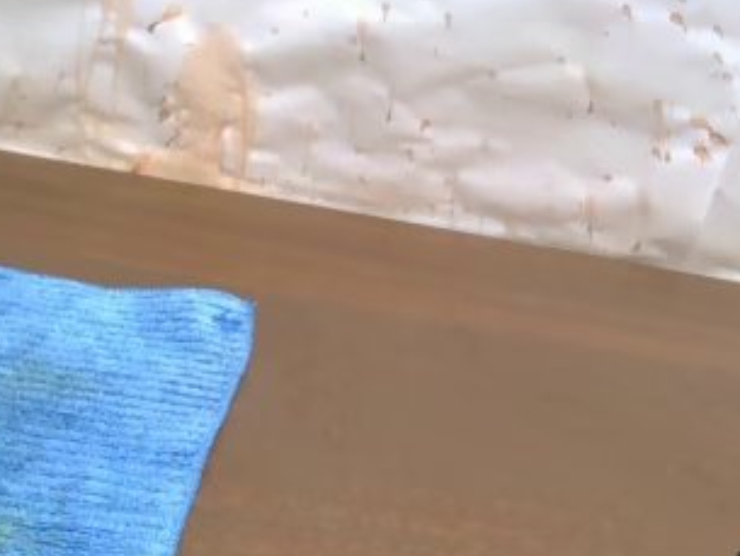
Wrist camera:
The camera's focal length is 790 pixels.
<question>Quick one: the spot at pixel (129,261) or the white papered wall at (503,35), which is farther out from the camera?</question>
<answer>the white papered wall at (503,35)</answer>
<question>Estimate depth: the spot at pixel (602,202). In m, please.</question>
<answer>0.622 meters</answer>
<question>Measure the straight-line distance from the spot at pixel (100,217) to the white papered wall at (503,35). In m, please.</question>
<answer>0.312 meters</answer>
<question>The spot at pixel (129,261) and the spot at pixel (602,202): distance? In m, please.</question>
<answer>0.360 meters</answer>
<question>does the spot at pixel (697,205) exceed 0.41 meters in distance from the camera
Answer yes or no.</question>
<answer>yes</answer>
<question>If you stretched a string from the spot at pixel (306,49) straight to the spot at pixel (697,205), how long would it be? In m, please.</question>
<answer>0.323 meters</answer>
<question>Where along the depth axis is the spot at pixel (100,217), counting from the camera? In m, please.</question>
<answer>0.539 meters</answer>
